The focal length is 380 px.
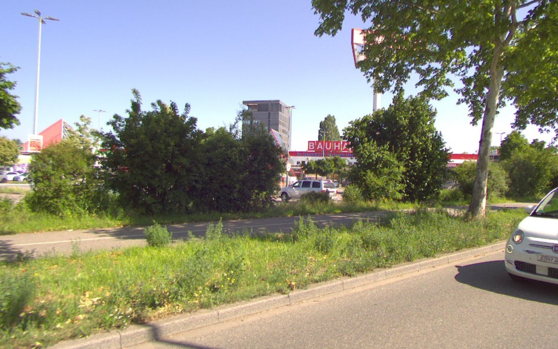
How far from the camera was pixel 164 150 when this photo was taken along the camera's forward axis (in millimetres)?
12945

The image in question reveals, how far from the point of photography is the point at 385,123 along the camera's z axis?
2301 cm

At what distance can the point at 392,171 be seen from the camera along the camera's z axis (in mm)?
22040

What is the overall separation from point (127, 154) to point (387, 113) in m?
15.9

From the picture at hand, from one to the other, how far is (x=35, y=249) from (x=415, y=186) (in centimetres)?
1917

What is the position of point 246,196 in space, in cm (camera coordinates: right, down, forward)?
(-127, 82, 1476)

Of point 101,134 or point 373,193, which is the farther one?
point 373,193

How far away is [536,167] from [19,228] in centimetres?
4190

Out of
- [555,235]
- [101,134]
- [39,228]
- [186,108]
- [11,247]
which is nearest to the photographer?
[555,235]

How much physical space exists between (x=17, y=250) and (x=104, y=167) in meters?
5.99

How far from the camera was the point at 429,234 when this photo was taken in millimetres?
8307

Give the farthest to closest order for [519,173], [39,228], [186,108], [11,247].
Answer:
[519,173] > [186,108] > [39,228] > [11,247]

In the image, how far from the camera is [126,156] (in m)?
13.4

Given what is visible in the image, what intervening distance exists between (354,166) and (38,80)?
75.6 ft

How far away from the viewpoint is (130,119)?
40.0 feet

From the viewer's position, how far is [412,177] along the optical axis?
21995 millimetres

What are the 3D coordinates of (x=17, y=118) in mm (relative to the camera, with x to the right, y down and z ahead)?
(-7586, -1553, 10948)

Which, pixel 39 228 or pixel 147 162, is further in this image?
pixel 147 162

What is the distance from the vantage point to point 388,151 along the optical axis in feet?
70.8

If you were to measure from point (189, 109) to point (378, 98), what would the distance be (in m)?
42.4

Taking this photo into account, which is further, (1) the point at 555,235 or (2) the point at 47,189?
(2) the point at 47,189

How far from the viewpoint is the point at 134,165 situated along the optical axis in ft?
41.0

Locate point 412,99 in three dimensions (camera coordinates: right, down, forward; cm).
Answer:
(802, -430, 2321)
